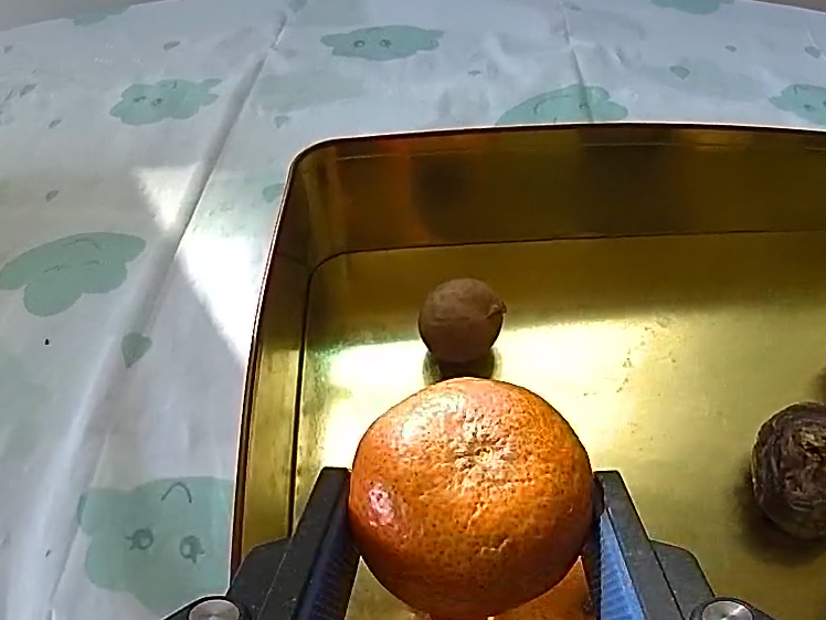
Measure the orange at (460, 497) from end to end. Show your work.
Real span ~ 3.9 cm
Edge pixels: (349, 497), (590, 497)
Span in pixels = 590 - 349 = 241 px
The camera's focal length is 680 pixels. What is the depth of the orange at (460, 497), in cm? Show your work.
Depth = focal length * real span / span in pixels = 680 * 3.9 / 241 = 11.0 cm
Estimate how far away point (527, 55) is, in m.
0.35
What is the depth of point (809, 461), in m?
0.16
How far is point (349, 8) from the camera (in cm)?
39.1
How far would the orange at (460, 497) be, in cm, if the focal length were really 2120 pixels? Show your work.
Depth = focal length * real span / span in pixels = 2120 * 3.9 / 241 = 34.3 cm
